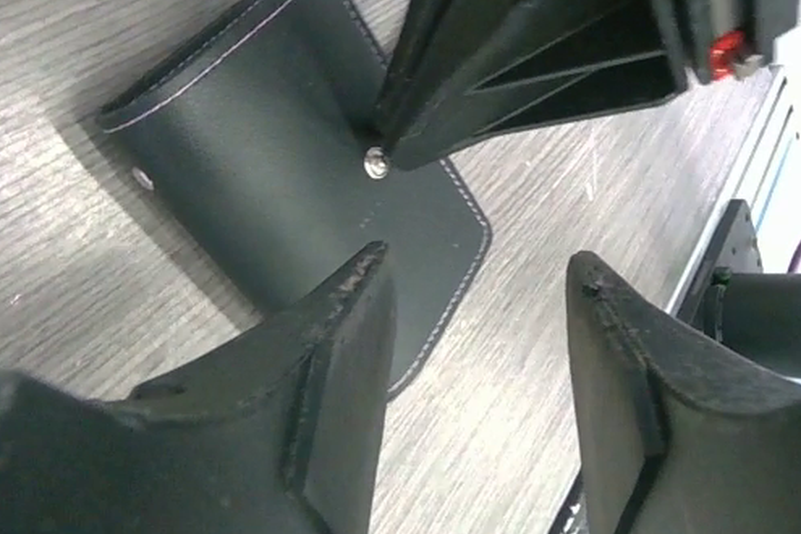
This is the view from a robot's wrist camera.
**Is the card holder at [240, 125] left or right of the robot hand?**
I'm going with left.

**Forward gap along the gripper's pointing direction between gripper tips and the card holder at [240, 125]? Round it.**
The card holder at [240, 125]: 0.03 metres.

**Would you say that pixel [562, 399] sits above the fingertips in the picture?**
No.

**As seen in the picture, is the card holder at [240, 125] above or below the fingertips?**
In the picture, the card holder at [240, 125] is above the fingertips.

